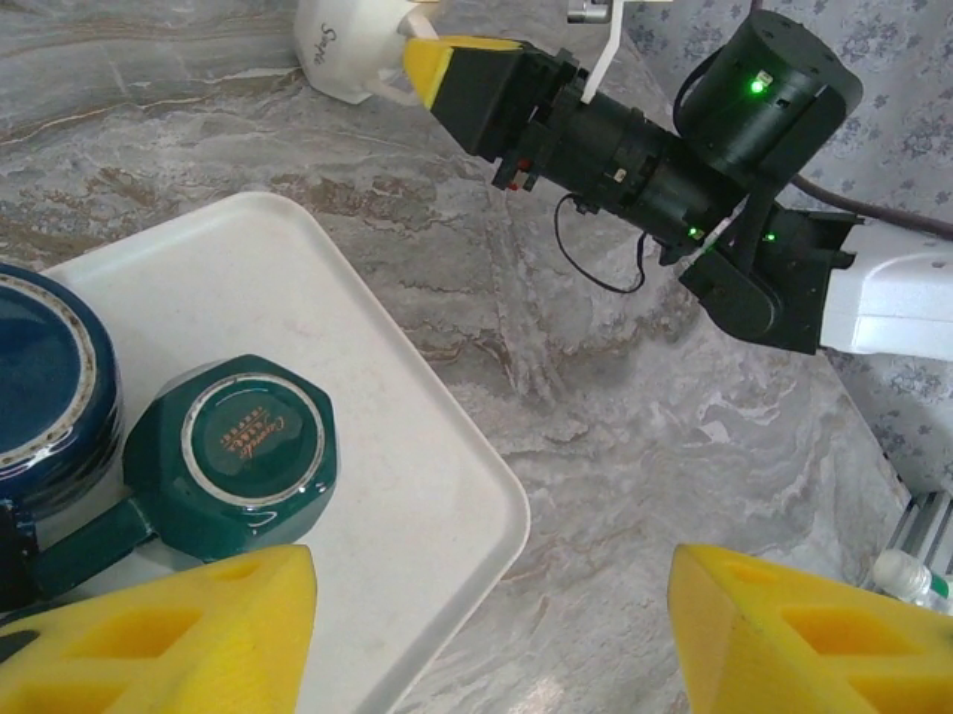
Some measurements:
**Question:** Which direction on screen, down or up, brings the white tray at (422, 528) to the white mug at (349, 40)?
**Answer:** up

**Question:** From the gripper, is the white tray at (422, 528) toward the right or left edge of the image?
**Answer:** left

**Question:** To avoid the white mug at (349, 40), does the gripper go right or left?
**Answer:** right

